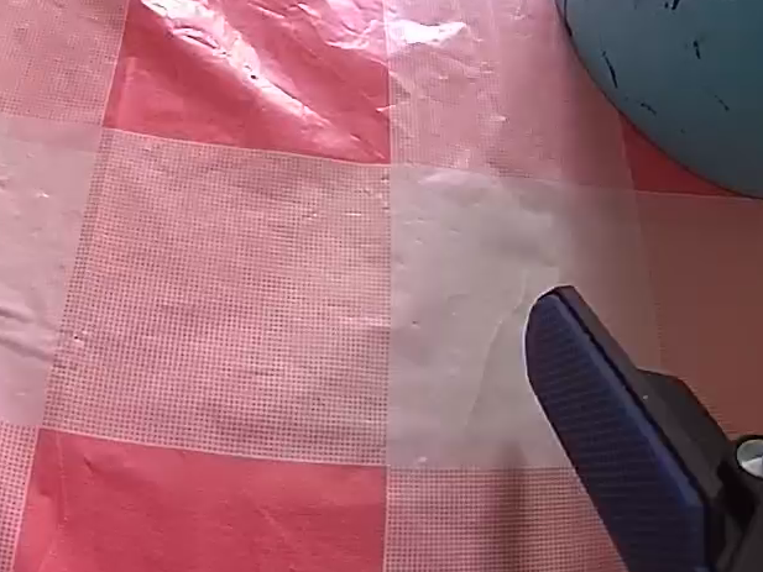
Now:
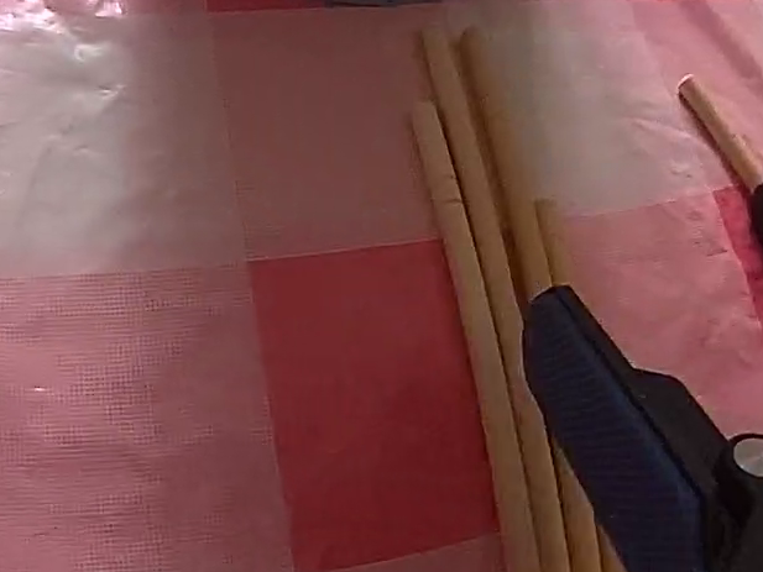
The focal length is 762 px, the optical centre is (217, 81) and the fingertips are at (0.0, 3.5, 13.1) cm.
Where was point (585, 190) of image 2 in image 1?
out of view
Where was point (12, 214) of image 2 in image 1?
[468, 400]
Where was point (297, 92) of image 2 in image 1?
[709, 284]
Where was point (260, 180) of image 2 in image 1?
[683, 375]
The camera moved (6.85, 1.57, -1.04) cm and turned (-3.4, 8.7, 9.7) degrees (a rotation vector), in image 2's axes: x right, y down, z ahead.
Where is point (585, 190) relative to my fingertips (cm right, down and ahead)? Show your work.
In image 1: out of view, so can't triangulate
Depth by eye ≈ 14.5 cm
Right of the camera ≈ 7.7 cm
Down from the camera ≈ 2.3 cm
From the fingertips = (right, down, depth) − fingertips = (7.7, 2.3, 14.5) − (0.0, 3.5, 13.1) = (7.7, -1.2, 1.4) cm
Between the fingers? no
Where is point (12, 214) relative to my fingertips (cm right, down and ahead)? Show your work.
In image 1: (468, 400)
Lens distortion: too large to triangulate
Depth by eye ≈ 13.3 cm
Right of the camera = (x − centre x) × depth / focal length = (12 − 217) × 13.3 / 762 = -3.6 cm
Down from the camera = (y − centre y) × depth / focal length = (214 − 81) × 13.3 / 762 = 2.3 cm
From the fingertips = (right, down, depth) − fingertips = (-3.6, 2.3, 13.3) − (0.0, 3.5, 13.1) = (-3.6, -1.2, 0.2) cm
Between the fingers? maybe
